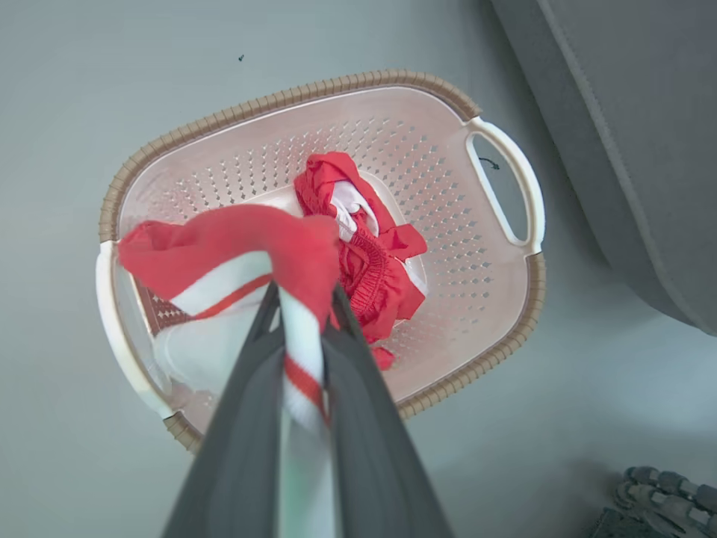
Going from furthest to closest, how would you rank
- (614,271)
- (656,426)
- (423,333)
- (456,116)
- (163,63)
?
(656,426), (614,271), (163,63), (423,333), (456,116)

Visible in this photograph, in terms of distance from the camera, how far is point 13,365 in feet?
1.02

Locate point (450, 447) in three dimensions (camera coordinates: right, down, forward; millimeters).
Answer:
(99, 193, 412)

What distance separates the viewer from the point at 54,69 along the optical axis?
0.34 m

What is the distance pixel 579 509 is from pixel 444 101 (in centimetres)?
47.4

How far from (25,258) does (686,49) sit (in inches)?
23.84

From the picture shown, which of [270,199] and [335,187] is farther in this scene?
[270,199]

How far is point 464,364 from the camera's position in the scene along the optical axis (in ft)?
0.86

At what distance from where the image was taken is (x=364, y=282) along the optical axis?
310mm

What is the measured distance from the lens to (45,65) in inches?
13.41

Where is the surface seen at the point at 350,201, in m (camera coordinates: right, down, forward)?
(-0.007, -0.059, 0.316)

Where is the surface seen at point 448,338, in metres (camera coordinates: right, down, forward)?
(0.073, 0.056, 0.311)

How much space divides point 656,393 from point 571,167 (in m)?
0.30

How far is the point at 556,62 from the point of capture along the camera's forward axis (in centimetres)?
40.4

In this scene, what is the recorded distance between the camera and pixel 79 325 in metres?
0.33

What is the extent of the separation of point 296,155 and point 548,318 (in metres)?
0.35

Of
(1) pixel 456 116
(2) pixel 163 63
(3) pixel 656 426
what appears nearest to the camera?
(1) pixel 456 116

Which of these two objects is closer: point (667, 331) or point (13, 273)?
point (13, 273)

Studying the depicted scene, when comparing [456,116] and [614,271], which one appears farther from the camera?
[614,271]

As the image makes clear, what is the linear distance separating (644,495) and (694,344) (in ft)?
0.73

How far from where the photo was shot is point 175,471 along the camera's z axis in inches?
13.43

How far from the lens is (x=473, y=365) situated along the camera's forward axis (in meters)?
0.26

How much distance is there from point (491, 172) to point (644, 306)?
0.26 meters
